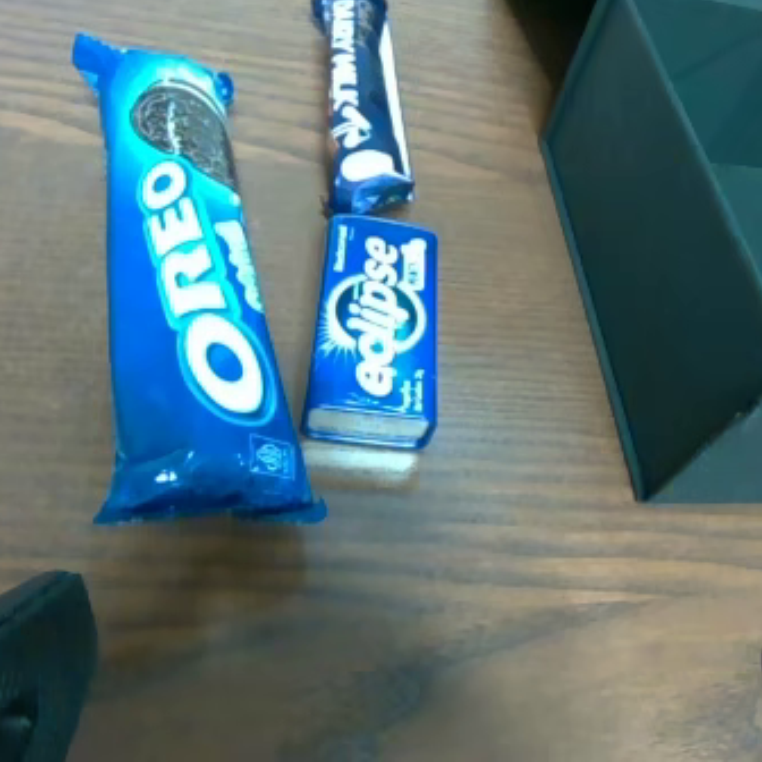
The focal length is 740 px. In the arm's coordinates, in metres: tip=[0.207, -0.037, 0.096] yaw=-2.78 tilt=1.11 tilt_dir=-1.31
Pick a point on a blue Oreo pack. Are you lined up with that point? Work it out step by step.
Blue Oreo pack: at (209, 456)
Going straight down, the gripper lands at: (323, 750)
Error right in the picture ≈ -0.037 m
Error up in the picture ≈ 0.057 m
Picture right, in the arm's axes = (cos(yaw), sin(yaw)) = (cos(-2.78), sin(-2.78)) = (-0.935, -0.354)
Picture up, in the arm's axes = (-sin(yaw), cos(yaw)) = (0.354, -0.935)
Move = error right × picture right + error up × picture up = -0.037 × (-0.935, -0.354) + 0.057 × (0.354, -0.935) = (0.055, -0.040) m
New position = tip + move = (0.207, -0.037) + (0.055, -0.040) = (0.262, -0.077) m
Length of the move = √(0.055² + (-0.040)²) = 0.068 m
Lined up (within 0.02 m)? 0.068 ≥ 0.02, so no
